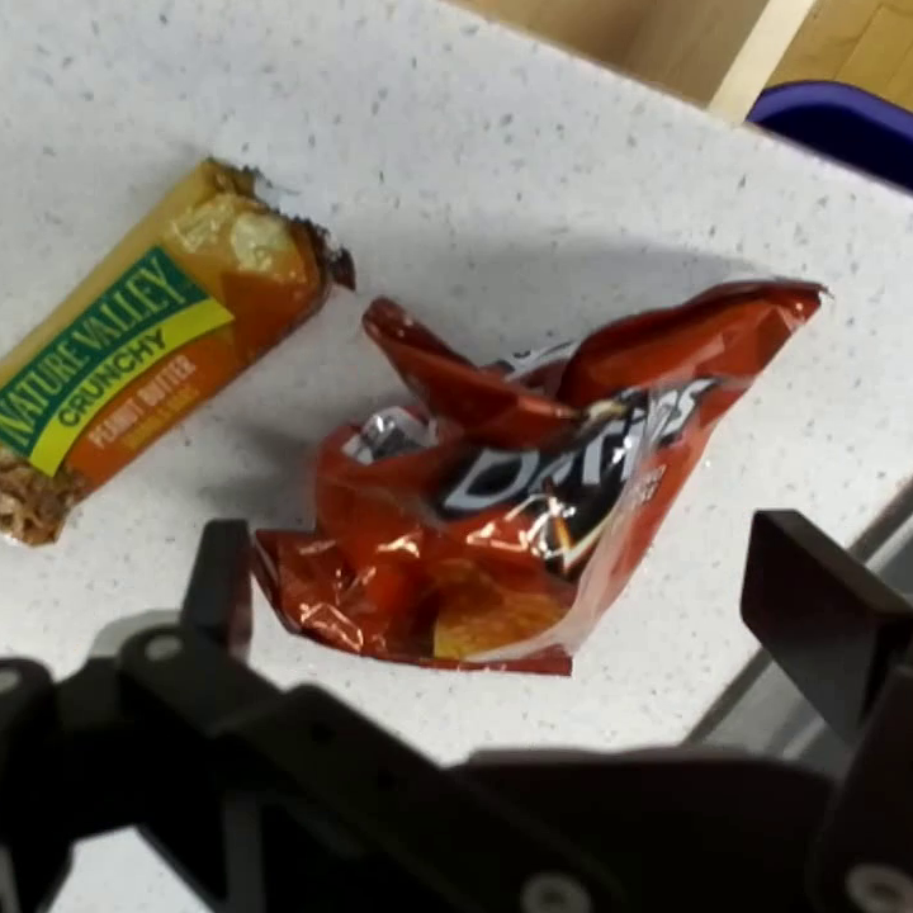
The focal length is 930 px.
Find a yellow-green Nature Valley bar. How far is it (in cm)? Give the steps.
Location: (114, 354)
Endpoints: (65, 300), (180, 422)
Apparent span = √((180 - 65)² + (422 - 300)²) = 168 px
Physical span ≈ 4.1 cm
Depth = focal length · physical span / apparent span = 930 · 4.1 / 168 = 22.7 cm
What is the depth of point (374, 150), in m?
0.221
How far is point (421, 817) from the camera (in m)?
0.080
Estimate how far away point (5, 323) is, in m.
0.245
